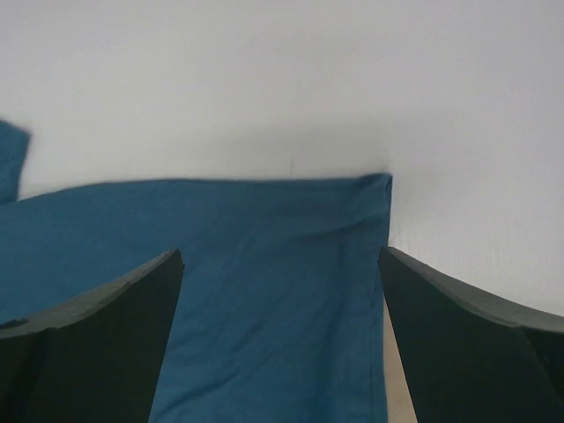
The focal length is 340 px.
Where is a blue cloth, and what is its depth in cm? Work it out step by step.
Position in the image: (14, 140)
Edges: (14, 127), (14, 200)
Size in the image = 200 - 127 = 73 px
Real size ≈ 8.7 cm
Depth = focal length × real size / size in the image = 340 × 8.7 / 73 = 40.5 cm
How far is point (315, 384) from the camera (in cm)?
32.5
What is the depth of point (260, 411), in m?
0.339
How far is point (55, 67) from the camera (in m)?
0.398
